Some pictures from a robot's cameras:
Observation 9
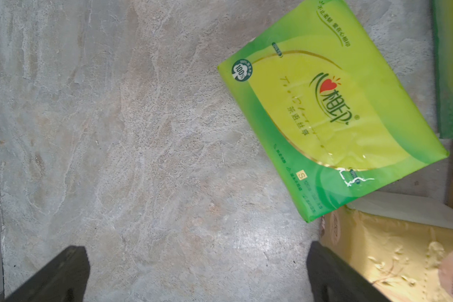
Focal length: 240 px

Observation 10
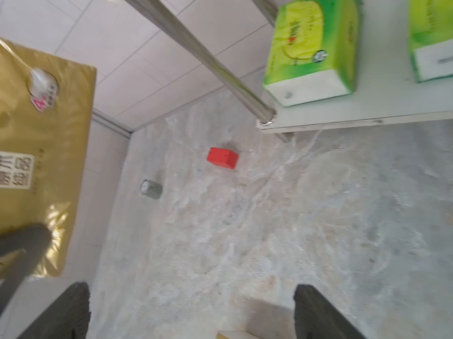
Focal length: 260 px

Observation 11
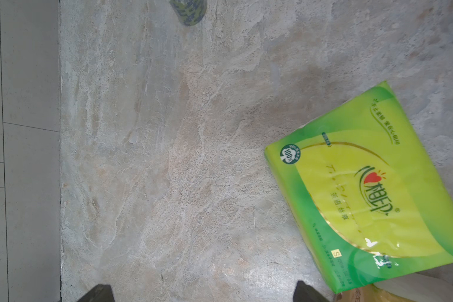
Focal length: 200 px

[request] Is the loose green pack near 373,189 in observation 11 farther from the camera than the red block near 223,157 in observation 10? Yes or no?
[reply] no
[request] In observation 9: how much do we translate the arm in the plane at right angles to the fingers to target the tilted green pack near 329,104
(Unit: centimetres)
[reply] right: 8.6 cm, then up: 2.3 cm
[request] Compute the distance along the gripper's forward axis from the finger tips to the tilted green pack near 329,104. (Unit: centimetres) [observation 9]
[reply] about 8.4 cm
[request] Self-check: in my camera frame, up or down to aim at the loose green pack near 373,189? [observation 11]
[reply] up
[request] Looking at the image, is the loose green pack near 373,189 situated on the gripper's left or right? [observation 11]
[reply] right
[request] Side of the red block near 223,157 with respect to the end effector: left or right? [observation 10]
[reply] right
